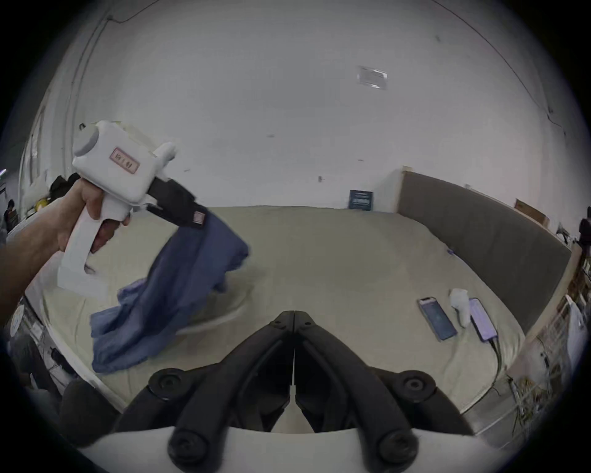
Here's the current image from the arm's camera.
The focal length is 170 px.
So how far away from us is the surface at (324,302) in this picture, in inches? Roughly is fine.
about 16 in
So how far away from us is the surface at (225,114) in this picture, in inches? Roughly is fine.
about 36 in
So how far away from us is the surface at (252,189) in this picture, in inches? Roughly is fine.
about 46 in
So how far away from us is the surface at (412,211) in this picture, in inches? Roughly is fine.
about 36 in
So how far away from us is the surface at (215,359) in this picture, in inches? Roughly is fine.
about 10 in
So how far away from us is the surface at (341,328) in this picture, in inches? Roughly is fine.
about 13 in
